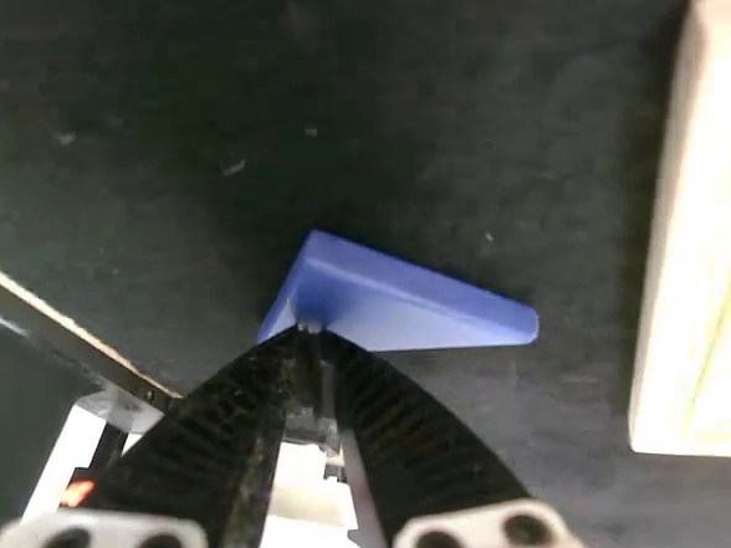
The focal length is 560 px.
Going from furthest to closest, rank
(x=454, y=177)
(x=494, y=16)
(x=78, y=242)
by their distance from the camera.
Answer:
(x=78, y=242) > (x=454, y=177) > (x=494, y=16)

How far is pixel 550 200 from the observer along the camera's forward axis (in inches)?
3.45

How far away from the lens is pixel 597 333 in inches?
4.62

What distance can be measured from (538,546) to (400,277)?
0.153 feet

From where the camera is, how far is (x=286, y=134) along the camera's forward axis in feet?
0.271

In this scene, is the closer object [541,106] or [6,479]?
[541,106]

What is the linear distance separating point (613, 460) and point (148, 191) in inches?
6.20

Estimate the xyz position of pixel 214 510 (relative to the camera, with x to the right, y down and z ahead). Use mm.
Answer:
(-21, 34, 80)

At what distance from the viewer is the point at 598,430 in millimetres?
159

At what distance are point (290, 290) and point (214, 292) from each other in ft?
0.077

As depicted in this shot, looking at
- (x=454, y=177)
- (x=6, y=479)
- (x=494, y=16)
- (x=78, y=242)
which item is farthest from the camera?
(x=6, y=479)

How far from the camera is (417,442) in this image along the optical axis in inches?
3.78

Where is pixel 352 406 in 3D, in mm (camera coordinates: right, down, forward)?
(-2, 25, 105)

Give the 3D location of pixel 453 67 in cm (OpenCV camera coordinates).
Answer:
(1.1, -2.6, 7.1)

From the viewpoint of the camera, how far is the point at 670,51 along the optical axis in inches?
2.58

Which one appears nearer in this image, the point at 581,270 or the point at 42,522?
the point at 42,522

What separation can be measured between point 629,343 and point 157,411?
14.8 centimetres

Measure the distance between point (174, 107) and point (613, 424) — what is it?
0.136 m

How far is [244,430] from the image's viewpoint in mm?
96

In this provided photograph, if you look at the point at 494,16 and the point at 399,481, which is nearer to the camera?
the point at 494,16

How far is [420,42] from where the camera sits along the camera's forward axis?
0.068 m

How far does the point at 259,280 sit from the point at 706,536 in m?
0.235

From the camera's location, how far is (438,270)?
0.106m
